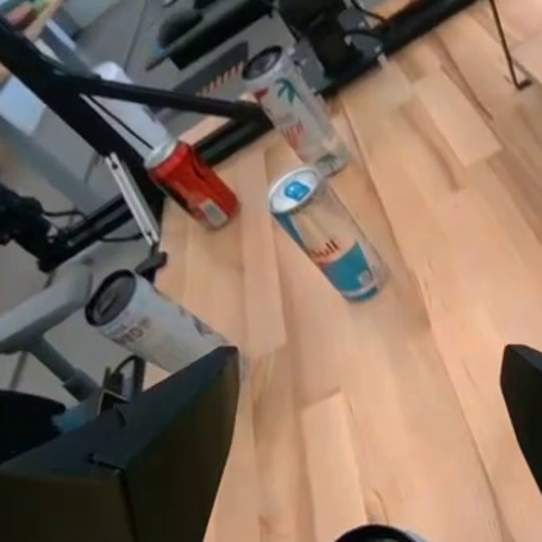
1. Under the rule 'ignore the red can at (178, 169) unless it is the farther of it and the white can at (138, 319) from the lens', is the red can at (178, 169) ignored?
no
2. Say the red can at (178, 169) is blown rightward. Does it drift toward the middle or the edge of the image?
the middle
3. To reach the white can at (138, 319) from the image centre, should the gripper move away from or towards the image's left edge?
towards
4. Pushed sideways the short way to the frame's border, which border does the red can at (178, 169) hit, left or right?
left
